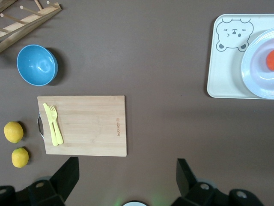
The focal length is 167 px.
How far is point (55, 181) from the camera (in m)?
0.115
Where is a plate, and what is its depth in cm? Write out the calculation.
Location: (252, 72)
Opposite edges: (257, 37), (257, 95)
Size in pixels = 95 - 37 = 58 px
Real size ≈ 19.1 cm
Depth = focal length × real size / size in pixels = 167 × 19.1 / 58 = 55.0 cm
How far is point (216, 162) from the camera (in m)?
0.633
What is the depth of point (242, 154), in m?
0.618
